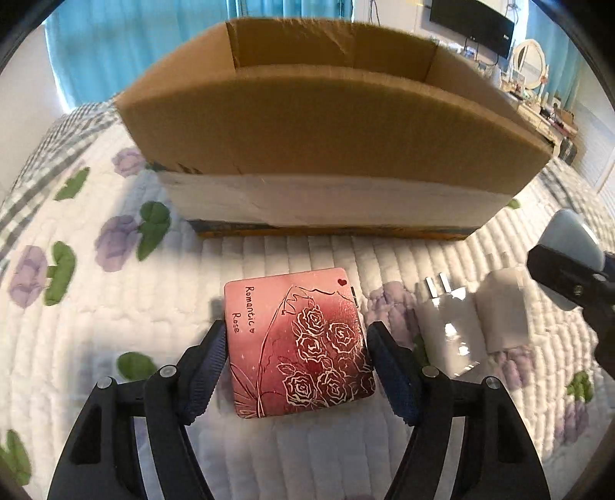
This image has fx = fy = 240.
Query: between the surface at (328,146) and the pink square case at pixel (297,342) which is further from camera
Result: the pink square case at pixel (297,342)
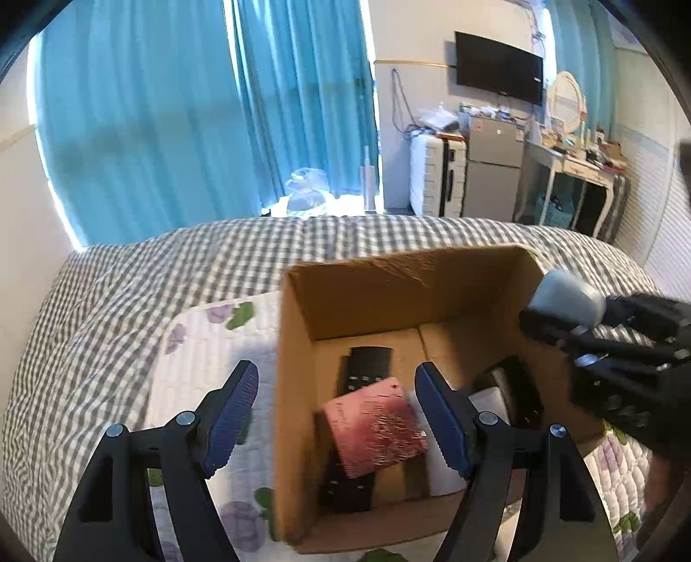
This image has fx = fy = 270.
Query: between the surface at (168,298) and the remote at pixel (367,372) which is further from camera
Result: the surface at (168,298)
